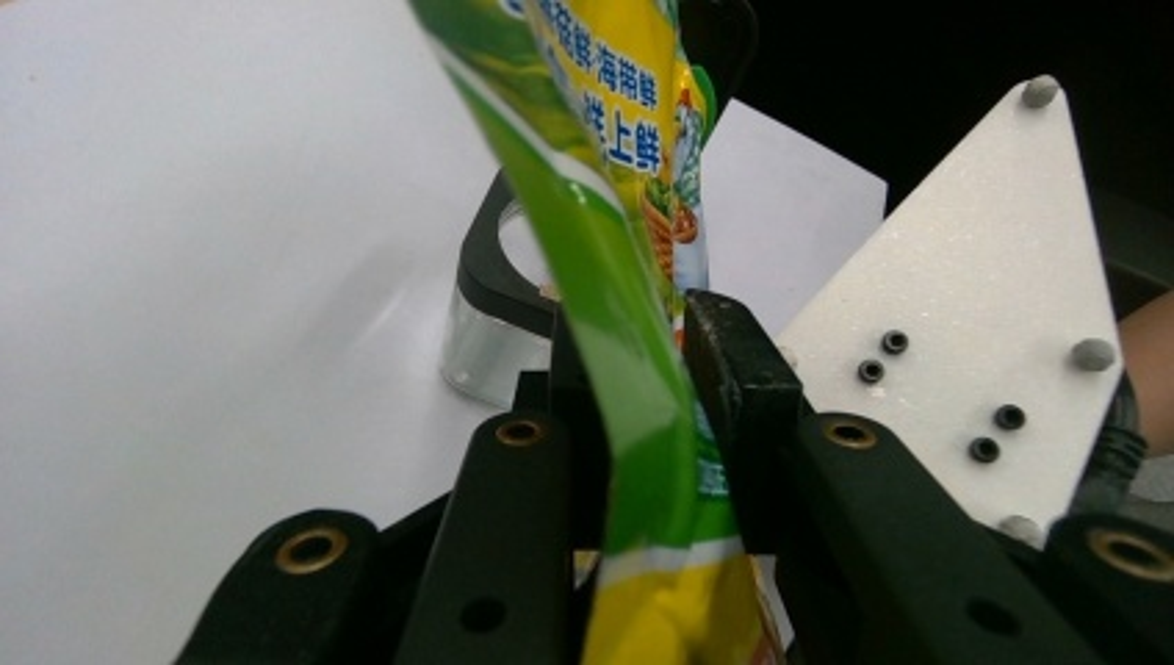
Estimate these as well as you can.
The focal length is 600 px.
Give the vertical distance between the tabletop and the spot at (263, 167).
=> Roughly 0.0 cm.
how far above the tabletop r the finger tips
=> Roughly 15.6 cm.
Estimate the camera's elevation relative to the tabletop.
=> Roughly 24.6 cm.
